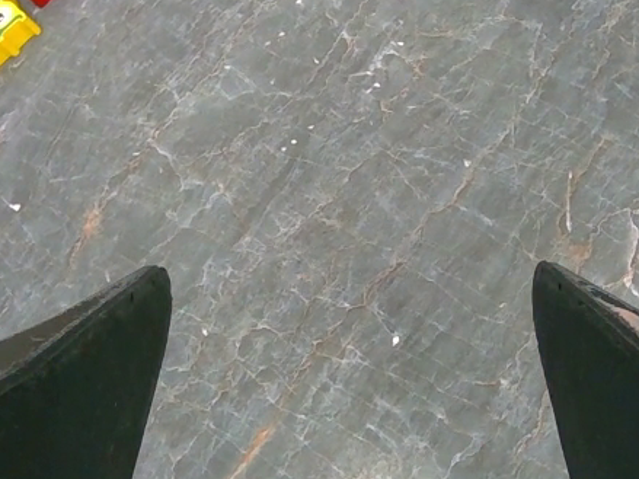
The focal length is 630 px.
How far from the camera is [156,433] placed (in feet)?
1.15

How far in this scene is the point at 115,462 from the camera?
0.392 ft

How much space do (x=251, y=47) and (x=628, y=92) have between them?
0.756 ft

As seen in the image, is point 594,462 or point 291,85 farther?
point 291,85

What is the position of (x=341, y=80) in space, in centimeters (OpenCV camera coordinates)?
(1.4, -9.8, 38.2)

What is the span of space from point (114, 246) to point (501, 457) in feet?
0.81

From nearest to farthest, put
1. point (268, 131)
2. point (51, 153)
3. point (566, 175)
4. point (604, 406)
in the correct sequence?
point (604, 406) < point (566, 175) < point (268, 131) < point (51, 153)

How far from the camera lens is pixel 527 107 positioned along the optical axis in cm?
35.0

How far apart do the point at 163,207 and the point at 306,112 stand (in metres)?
0.10

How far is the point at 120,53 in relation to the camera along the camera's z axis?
16.73 inches

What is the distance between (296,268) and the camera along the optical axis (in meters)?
0.36

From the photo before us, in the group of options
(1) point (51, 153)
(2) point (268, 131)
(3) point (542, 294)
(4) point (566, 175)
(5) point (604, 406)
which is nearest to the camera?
(5) point (604, 406)

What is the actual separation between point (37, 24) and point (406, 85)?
0.27 meters

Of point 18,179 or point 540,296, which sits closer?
point 540,296

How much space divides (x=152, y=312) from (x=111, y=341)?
0.075 feet

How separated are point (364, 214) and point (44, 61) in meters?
0.25

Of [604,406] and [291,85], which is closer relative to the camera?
[604,406]

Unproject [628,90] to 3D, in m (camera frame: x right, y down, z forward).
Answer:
(0.174, -0.083, 0.339)

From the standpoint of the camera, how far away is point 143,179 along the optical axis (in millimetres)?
394

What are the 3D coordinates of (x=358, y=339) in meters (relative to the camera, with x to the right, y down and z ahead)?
(0.021, 0.053, 0.338)

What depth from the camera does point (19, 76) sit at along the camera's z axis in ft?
1.44

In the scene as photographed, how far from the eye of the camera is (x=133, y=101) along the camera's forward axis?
0.41 meters

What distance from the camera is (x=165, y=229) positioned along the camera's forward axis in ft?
1.25
